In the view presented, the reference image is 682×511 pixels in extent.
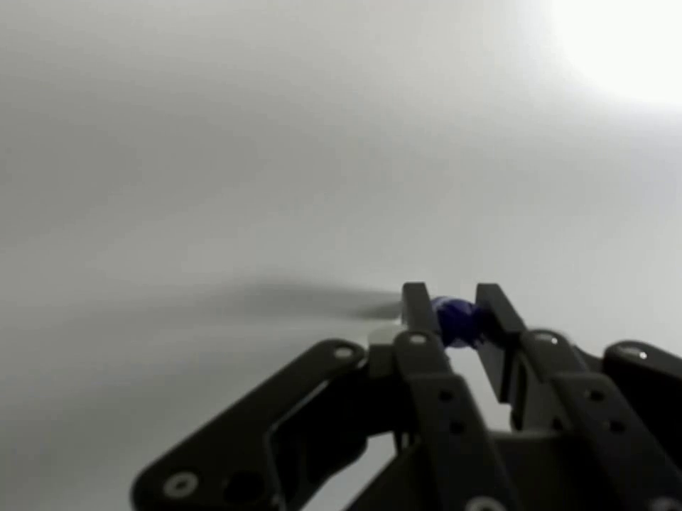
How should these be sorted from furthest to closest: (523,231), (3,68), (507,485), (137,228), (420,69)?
(523,231) > (420,69) > (137,228) > (3,68) > (507,485)

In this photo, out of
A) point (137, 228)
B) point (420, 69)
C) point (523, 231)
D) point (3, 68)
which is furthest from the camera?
point (523, 231)

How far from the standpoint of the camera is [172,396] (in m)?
0.22

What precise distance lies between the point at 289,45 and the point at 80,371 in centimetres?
14.5

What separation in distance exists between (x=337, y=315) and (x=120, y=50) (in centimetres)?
13.9

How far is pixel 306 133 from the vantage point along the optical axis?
21.2cm

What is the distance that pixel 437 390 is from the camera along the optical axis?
3.89 inches

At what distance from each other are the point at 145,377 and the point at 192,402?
0.080 feet

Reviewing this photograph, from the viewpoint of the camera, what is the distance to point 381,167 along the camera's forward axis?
0.773 ft

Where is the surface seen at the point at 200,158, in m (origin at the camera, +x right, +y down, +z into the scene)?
(-0.051, -0.035, 0.193)

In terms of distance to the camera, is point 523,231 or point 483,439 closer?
point 483,439

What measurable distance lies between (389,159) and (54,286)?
0.14m

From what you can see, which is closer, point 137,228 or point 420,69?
point 137,228

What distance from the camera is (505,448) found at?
0.300ft

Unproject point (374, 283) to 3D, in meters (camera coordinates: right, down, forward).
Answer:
(0.016, 0.014, 0.252)

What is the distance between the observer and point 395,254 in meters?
0.25

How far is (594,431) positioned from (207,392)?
17.2 cm

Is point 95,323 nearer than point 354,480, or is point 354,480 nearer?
point 95,323

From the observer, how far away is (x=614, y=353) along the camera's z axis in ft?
0.39

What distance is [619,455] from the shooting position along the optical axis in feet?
0.26

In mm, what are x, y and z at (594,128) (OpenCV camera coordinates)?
(148, -74, 298)

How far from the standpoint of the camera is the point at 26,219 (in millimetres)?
171

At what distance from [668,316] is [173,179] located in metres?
0.40
